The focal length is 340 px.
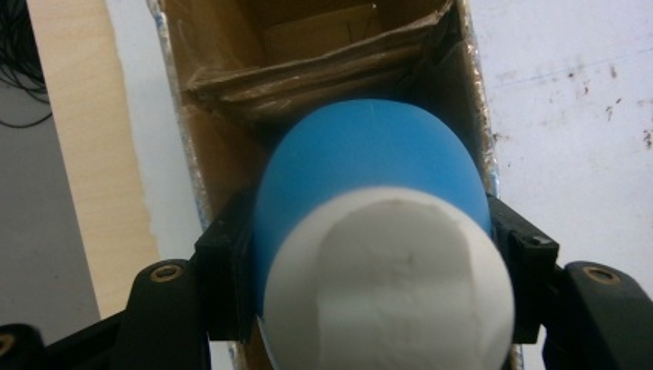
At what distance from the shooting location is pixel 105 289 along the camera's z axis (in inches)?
12.85

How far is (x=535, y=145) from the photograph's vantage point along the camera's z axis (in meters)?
0.269

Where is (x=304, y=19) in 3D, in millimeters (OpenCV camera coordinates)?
(-19, -137, 275)

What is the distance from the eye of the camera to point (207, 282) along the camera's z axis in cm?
7.4

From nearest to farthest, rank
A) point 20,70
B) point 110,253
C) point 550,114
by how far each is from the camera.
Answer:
point 550,114 < point 110,253 < point 20,70

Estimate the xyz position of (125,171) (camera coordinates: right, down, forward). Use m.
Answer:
(-0.191, -0.013, 0.315)

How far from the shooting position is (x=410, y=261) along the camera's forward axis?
0.058 meters

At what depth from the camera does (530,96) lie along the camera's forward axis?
0.879 ft

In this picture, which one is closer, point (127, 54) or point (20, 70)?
point (127, 54)

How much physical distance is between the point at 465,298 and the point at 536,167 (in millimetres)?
261

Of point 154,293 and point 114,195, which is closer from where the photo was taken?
point 154,293

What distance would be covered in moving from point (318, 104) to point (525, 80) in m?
0.188

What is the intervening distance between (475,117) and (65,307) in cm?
136.0

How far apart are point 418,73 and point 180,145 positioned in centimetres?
22.6

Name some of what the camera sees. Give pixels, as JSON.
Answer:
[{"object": "blue bottle", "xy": [370, 162]}]

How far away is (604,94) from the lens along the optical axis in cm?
26.4

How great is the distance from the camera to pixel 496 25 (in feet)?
0.879

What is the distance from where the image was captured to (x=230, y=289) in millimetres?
74
